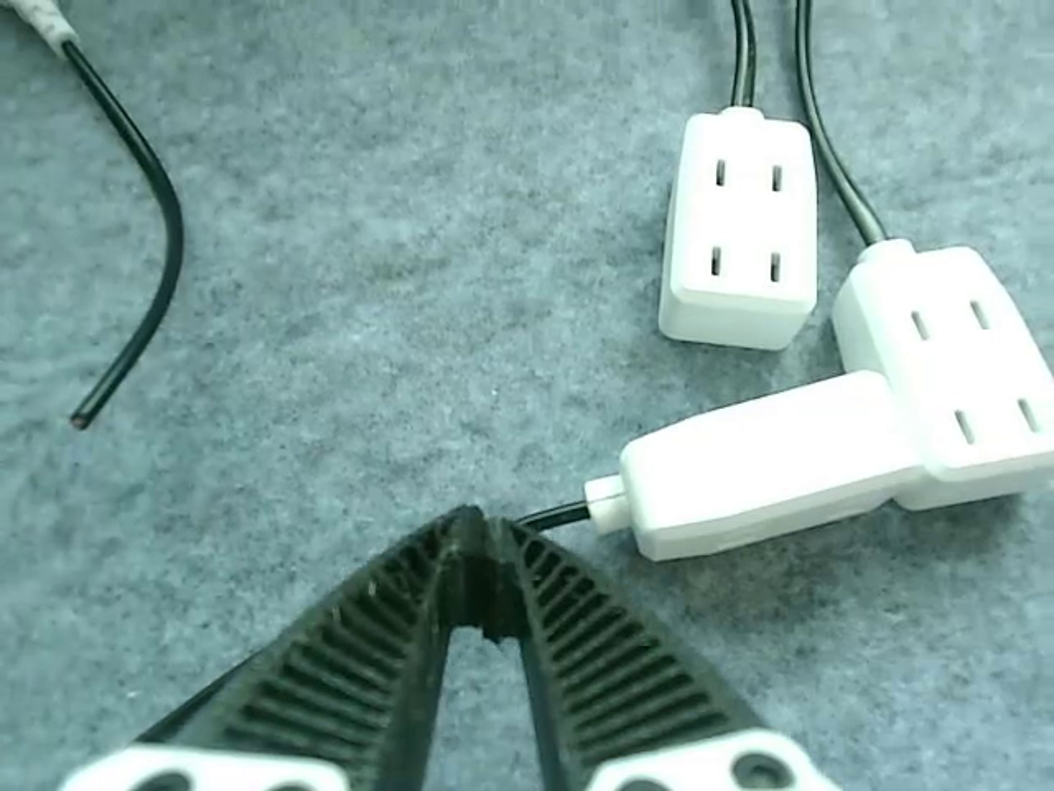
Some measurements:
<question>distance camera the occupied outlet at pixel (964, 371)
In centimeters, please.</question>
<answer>13.7 centimeters</answer>
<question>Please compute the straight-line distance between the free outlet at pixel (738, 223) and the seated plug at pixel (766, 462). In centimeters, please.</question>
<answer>5.4 centimeters</answer>
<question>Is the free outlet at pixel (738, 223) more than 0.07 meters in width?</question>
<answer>No</answer>
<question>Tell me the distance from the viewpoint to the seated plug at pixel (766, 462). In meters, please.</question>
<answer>0.129 meters</answer>
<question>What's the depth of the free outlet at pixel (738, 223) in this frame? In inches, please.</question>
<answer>6.1 inches</answer>
